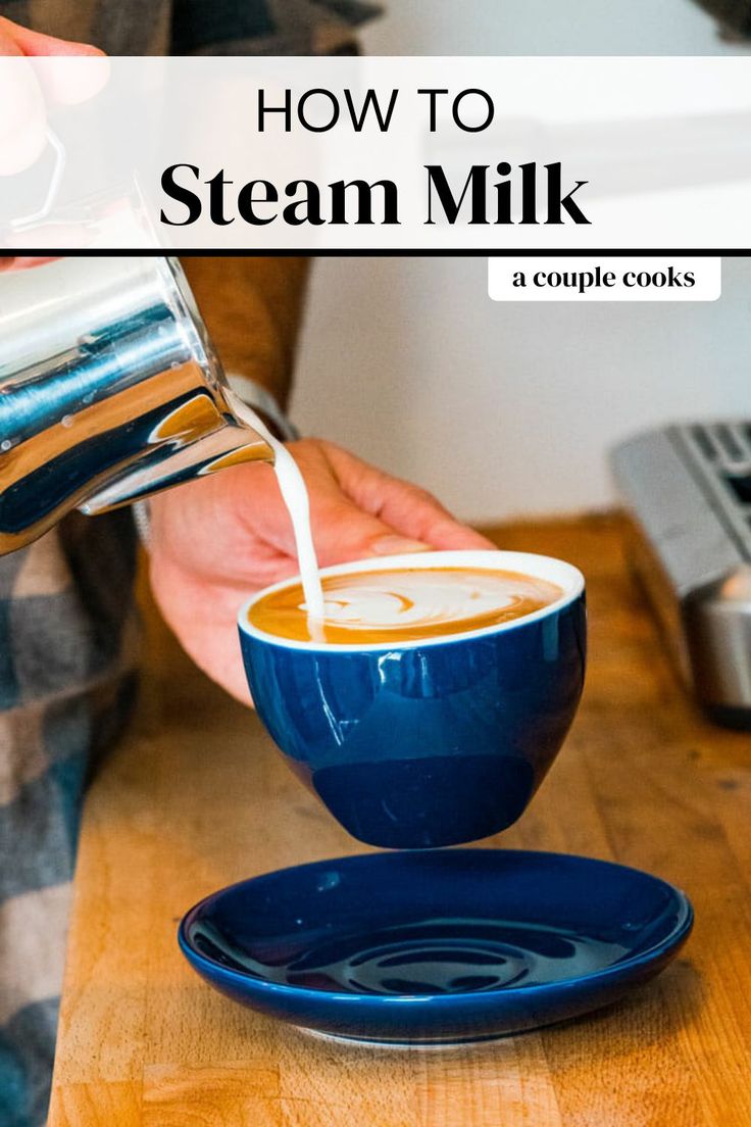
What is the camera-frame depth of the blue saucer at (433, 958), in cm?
77.5
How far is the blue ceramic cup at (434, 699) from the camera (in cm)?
75.4
